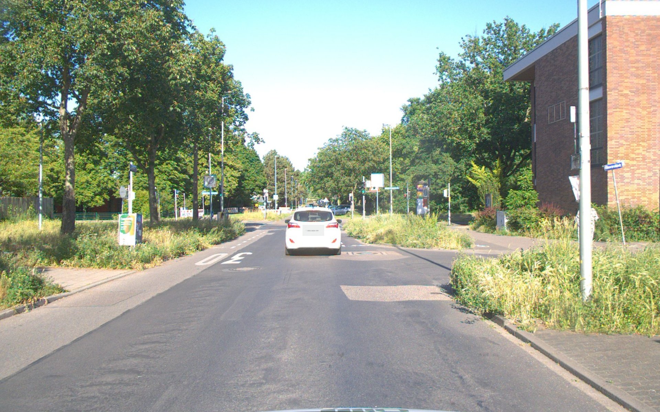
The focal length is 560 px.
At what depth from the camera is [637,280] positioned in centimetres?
668

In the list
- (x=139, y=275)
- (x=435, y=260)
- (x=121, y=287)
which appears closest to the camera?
(x=121, y=287)

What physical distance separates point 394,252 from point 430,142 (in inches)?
1155

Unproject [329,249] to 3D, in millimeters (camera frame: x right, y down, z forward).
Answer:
(-197, 1402, 17440)

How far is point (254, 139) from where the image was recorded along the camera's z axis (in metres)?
36.3

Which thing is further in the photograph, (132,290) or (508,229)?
(508,229)

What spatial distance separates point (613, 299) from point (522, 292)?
1.11 m

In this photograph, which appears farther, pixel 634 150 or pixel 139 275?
pixel 634 150

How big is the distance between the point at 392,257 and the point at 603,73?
1575 centimetres

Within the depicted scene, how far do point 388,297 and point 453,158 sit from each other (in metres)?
70.5

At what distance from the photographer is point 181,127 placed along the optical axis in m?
29.4

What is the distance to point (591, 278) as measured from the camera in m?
7.00

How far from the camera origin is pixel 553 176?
31038mm

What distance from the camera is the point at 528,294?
23.8 feet

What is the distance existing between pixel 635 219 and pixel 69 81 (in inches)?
795

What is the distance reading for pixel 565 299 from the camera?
6.96m

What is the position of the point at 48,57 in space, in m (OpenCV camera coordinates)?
(-6.97, -3.36, 13.49)

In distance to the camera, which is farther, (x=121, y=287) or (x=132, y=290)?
(x=121, y=287)

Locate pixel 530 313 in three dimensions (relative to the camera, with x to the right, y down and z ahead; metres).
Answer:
(2.48, 1.35, 7.06)

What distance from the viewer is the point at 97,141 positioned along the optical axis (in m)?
24.9

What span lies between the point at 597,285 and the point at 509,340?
149cm

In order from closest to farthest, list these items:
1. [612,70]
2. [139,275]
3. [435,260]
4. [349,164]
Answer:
[139,275], [435,260], [612,70], [349,164]

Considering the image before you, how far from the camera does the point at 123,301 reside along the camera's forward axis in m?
9.27
